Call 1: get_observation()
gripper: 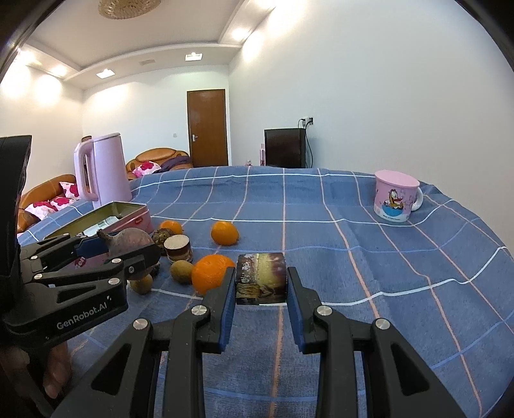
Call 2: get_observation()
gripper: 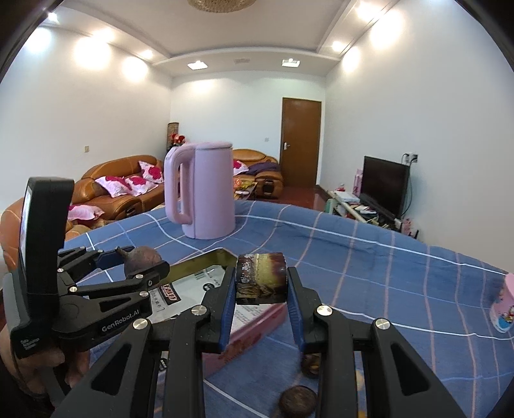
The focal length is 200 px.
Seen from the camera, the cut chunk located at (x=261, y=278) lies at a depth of ten centimetres.
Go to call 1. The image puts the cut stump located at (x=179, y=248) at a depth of twenty-two centimetres.
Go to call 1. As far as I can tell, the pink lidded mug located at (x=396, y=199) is thirty-one centimetres from the camera.
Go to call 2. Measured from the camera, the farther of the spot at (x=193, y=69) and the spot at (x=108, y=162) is the spot at (x=193, y=69).
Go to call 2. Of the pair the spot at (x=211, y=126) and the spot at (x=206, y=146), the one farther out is the spot at (x=211, y=126).
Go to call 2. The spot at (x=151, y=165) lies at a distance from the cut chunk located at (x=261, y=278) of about three hundred forty centimetres.
